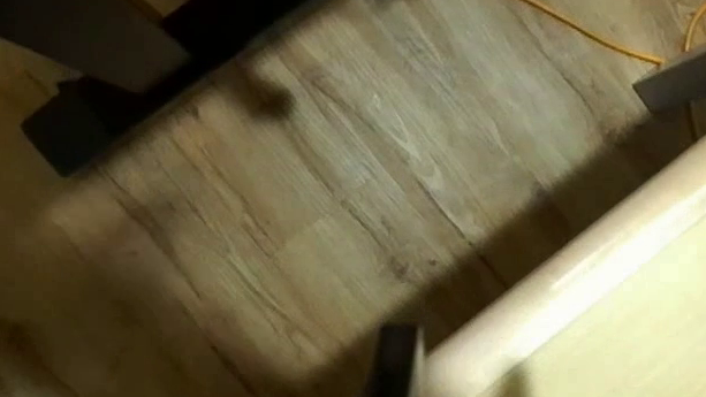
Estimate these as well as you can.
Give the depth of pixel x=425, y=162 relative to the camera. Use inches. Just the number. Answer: 45.2
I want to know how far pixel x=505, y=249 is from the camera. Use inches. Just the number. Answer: 45.2
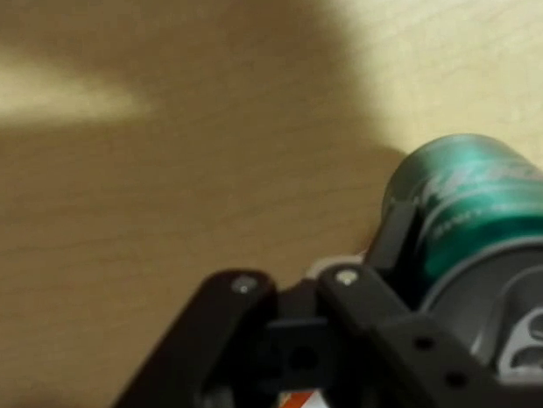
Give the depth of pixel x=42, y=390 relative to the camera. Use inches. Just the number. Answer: 13.8
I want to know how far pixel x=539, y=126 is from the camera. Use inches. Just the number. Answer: 11.5
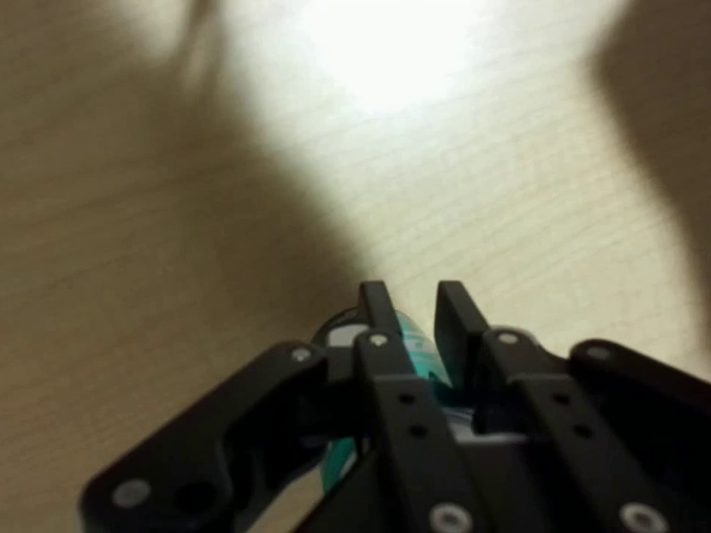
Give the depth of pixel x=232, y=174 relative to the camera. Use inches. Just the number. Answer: 8.7
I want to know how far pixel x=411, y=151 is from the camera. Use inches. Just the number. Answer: 9.1
